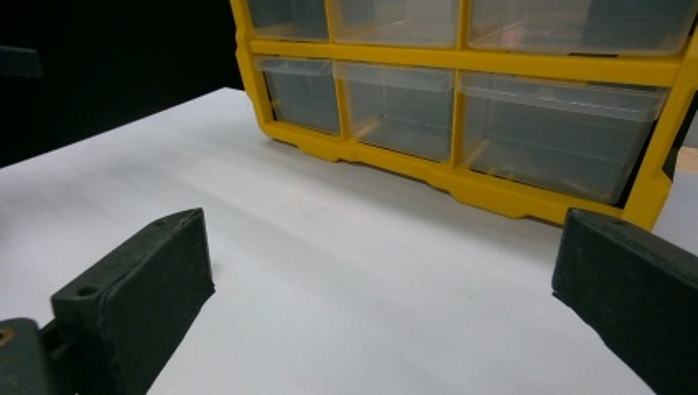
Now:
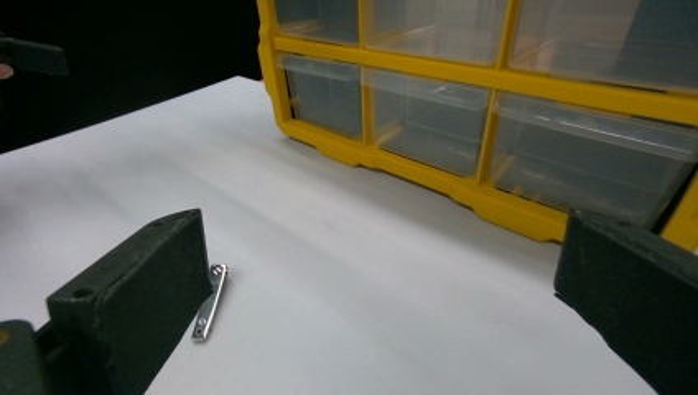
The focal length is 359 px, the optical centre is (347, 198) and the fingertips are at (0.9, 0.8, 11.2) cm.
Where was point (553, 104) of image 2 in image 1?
[514, 78]
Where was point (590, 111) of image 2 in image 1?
[548, 81]
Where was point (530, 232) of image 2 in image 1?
[506, 210]
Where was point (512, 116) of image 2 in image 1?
[476, 93]
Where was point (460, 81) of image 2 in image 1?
[424, 65]
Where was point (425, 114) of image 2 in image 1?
[403, 107]
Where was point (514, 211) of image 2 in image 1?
[489, 190]
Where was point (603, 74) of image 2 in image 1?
[559, 46]
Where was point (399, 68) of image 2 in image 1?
[367, 58]
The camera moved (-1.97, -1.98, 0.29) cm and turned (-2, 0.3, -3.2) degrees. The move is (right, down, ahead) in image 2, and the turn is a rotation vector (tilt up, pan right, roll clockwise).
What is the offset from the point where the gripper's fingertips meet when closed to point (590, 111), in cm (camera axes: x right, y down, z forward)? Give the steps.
Same point in image 1: (548, 81)
Lens distortion: small
Corrected for the turn = (548, 81) rotated by (2, -0.3, 3.2) degrees = (554, 79)
Disparity in x = 554 - 590 = -36 px
Pixels from centre = 554 - 347 = 207 px
Depth = (focal length × move right - pixels from centre × move ahead) / disparity = (359 × (-1.97) - 207 × 0.29) / (-36) = (-707.23 - 60.03) / (-36) = -767.26 / (-36) = 21.3 cm
Right of the camera ≈ 14.6 cm
Down from the camera ≈ -5.3 cm
Offset = (right, down, depth) - fingertips = (14.6, -5.3, 21.3) - (0.9, 0.8, 11.2) = (13.7, -6.1, 10.1) cm
Between the fingers? no
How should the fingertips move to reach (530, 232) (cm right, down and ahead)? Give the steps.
Same point in image 1: (506, 210)
Lens distortion: small
Corrected for the turn = (506, 210) rotated by (2, -0.3, 3.2) degrees = (503, 206)
Disparity in x = 503 - 530 = -27 px
Pixels from centre = 503 - 347 = 156 px
Depth = (focal length × move right - pixels from centre × move ahead) / disparity = (359 × (-1.97) - 156 × 0.29) / (-27) = (-707.23 - 45.24) / (-27) = -752.47 / (-27) = 27.9 cm
Right of the camera ≈ 14.4 cm
Down from the camera ≈ 2.7 cm
Offset = (right, down, depth) - fingertips = (14.4, 2.7, 27.9) - (0.9, 0.8, 11.2) = (13.5, 1.9, 16.7) cm
Between the fingers? no
